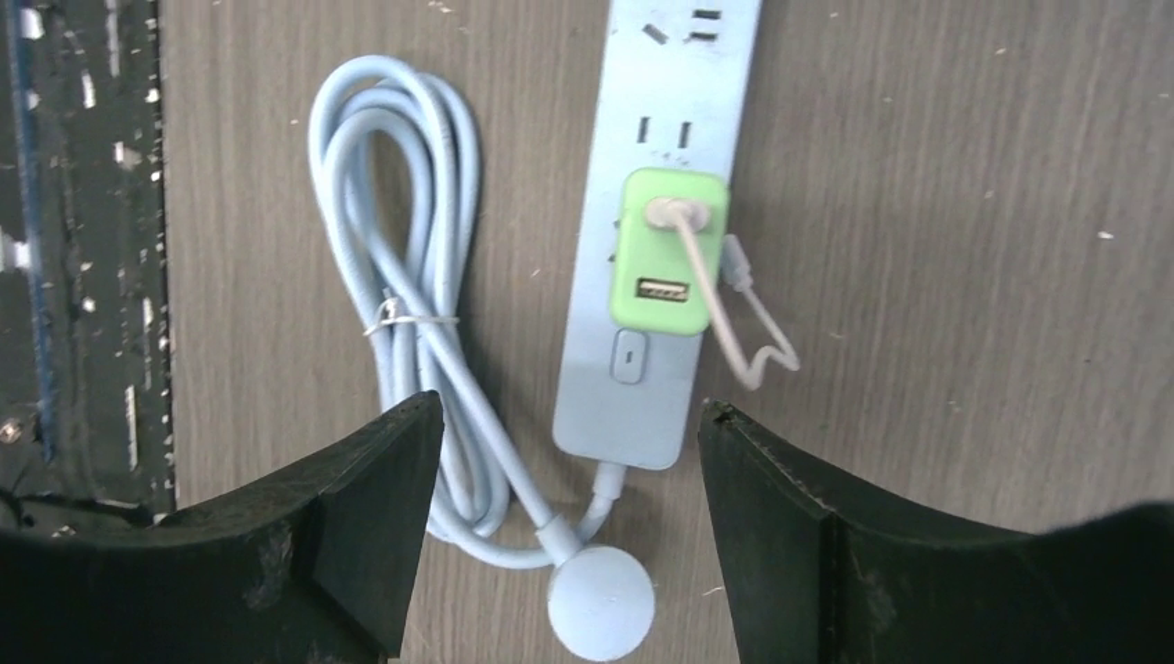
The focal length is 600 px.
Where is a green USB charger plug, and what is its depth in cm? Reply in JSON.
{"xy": [658, 303], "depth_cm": 14.8}
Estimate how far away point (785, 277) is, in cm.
21.1
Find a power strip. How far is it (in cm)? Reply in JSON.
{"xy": [679, 51], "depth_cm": 17.9}
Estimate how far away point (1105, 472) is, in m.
0.205
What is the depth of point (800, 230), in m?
0.208
